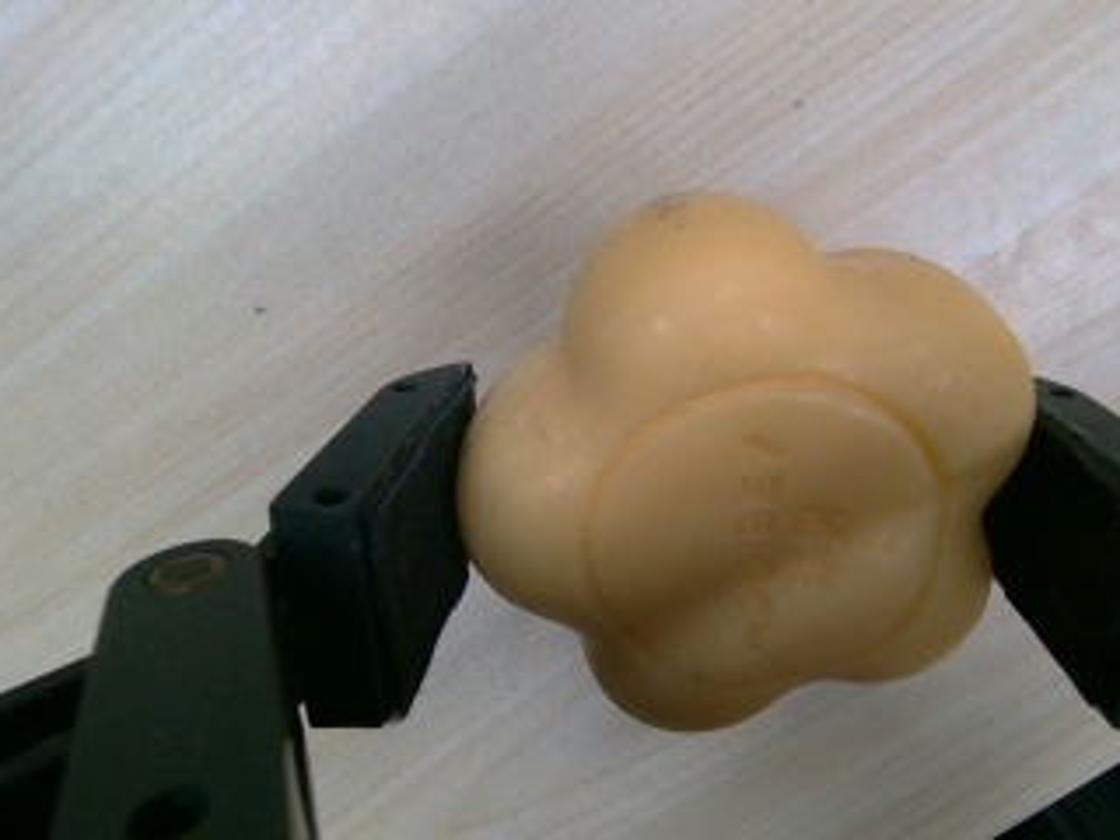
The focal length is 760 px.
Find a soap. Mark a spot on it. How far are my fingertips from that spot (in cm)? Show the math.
Where the fingertips would meet: pixel (740, 433), depth ≈ 11.2 cm
Soap: pixel (740, 456), depth ≈ 7.5 cm
Ahead = object depth − fingertip depth = 7.5 − 11.2 = -3.7 cm
Right of the fingertips ≈ -0.3 cm
Down from the fingertips ≈ 0.2 cm
Straight-line distance = √(ahead² + right² + down²) = √((-3.7)² + (-0.3)² + 0.2²) = 3.7 cm
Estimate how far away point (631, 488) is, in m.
0.076
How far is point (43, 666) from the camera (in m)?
0.142
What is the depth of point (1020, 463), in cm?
9.1
